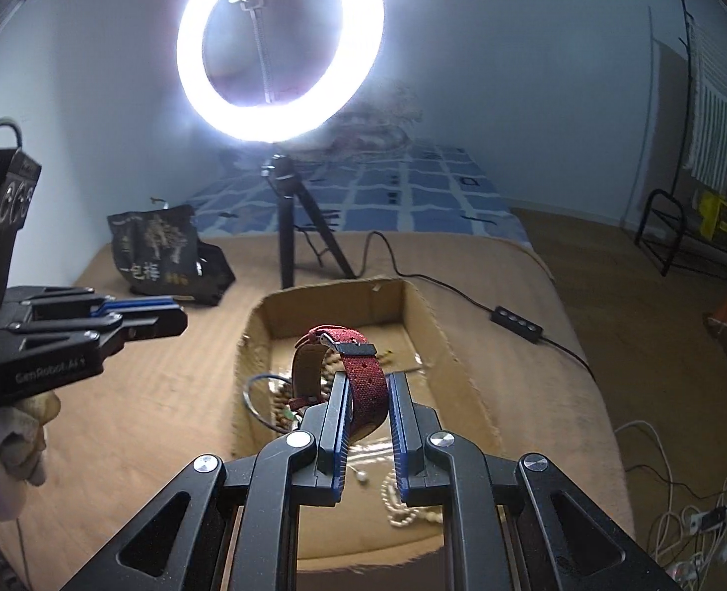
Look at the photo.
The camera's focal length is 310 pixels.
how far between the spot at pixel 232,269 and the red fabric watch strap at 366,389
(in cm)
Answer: 42.5 cm
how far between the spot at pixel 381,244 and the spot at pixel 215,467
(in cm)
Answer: 48.4 cm
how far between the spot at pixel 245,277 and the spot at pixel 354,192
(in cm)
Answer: 48.0 cm
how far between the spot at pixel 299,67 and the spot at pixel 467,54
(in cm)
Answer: 135.2 cm
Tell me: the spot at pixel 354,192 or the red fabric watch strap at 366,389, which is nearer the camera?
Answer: The red fabric watch strap at 366,389
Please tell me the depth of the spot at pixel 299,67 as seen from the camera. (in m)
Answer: 0.243 m
